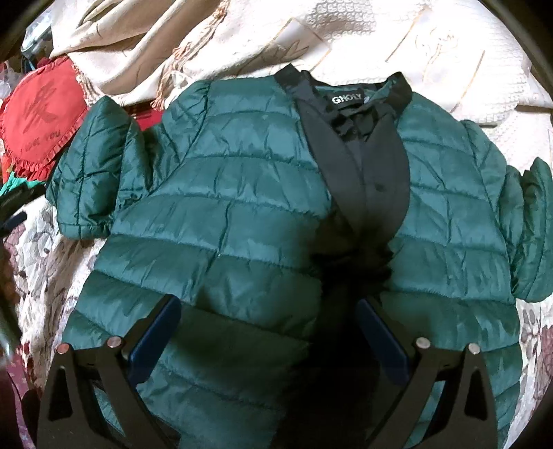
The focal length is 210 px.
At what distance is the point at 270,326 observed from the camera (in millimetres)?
120

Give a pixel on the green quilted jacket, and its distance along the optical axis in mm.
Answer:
(242, 221), 169 mm

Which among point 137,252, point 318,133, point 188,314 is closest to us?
point 188,314

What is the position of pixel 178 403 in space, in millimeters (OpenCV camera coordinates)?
(-55, 103, 91)

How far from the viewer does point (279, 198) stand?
0.18 metres

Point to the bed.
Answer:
(45, 242)

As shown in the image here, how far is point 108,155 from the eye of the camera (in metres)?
0.17

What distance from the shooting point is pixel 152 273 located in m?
0.14

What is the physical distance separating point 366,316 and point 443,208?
14.5cm

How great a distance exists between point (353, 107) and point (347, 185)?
94mm

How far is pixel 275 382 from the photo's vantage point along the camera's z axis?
0.10 meters

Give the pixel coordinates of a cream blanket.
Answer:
(346, 41)

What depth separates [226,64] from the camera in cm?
19.7

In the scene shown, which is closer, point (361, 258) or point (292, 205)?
point (361, 258)

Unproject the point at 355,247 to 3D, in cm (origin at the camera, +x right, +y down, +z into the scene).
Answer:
(6.4, 0.9, 14.7)

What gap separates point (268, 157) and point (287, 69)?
0.400 ft

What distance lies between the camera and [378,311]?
0.09 m

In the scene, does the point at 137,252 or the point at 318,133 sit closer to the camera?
the point at 137,252

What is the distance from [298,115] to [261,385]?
226 millimetres

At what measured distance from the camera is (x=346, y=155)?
17.3cm
